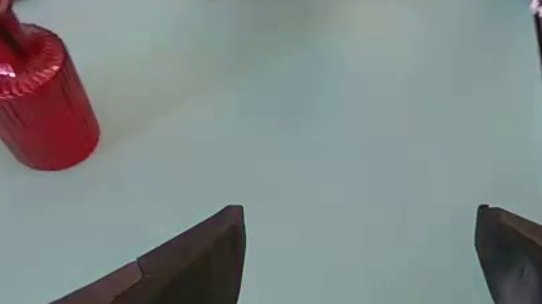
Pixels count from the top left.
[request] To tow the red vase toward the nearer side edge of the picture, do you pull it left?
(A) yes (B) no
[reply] A
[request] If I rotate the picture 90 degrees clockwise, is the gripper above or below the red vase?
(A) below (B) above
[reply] A
